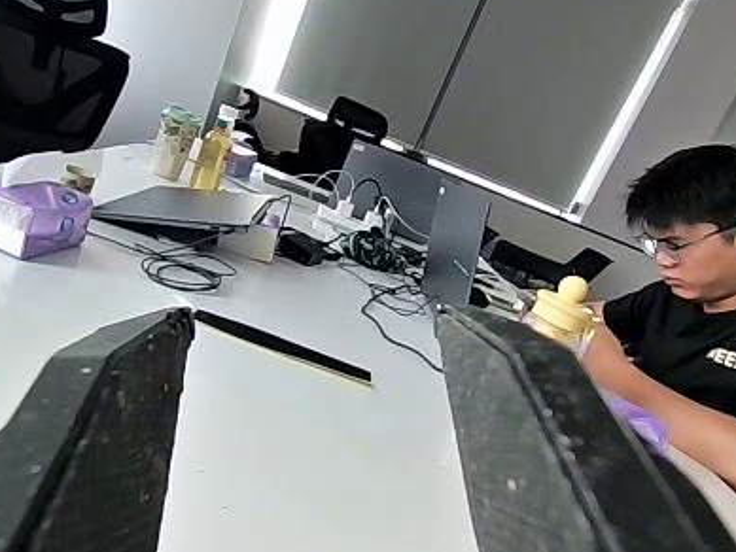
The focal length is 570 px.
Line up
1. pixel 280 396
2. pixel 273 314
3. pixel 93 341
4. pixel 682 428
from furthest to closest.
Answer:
1. pixel 682 428
2. pixel 273 314
3. pixel 280 396
4. pixel 93 341

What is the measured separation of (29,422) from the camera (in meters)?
0.06

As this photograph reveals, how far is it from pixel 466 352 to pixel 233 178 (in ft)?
4.85

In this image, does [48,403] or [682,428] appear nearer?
[48,403]

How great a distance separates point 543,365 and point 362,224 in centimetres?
133.7

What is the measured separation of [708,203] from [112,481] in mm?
1102

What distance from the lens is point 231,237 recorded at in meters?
0.89

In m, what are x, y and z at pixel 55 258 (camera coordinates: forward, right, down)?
(0.604, -0.347, -0.020)

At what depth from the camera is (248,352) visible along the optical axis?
1.937 ft

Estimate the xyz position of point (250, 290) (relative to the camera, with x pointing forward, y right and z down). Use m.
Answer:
(0.769, -0.160, 0.020)

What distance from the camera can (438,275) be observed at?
104.5cm

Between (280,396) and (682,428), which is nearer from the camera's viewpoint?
(280,396)

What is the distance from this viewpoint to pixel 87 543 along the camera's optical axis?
58 mm

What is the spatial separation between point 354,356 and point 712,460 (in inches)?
21.74

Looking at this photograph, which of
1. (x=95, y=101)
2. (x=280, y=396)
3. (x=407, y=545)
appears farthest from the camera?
(x=95, y=101)

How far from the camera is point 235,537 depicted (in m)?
0.35

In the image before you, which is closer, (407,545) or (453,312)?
(453,312)

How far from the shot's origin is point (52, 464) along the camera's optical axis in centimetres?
5.5

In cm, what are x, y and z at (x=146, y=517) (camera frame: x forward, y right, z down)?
(7.5, -3.0, 3.3)

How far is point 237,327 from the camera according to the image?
63.0cm

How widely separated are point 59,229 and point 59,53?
45.30 inches

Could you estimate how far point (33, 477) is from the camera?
5.3 cm

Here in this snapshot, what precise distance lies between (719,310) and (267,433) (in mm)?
922
